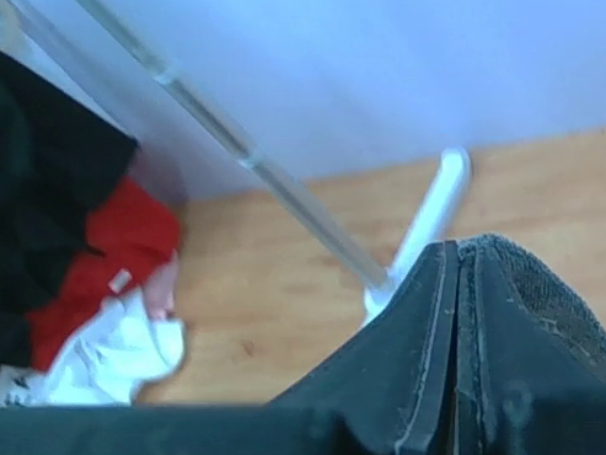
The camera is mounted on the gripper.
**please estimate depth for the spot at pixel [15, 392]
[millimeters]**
953 mm

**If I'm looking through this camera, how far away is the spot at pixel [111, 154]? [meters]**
0.967 m

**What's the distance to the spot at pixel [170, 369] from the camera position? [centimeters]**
95.6 cm

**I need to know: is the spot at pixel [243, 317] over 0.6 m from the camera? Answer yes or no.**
Yes

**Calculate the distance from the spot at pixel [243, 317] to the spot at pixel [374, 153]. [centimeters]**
24.7 cm

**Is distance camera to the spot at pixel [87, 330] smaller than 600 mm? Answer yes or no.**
No

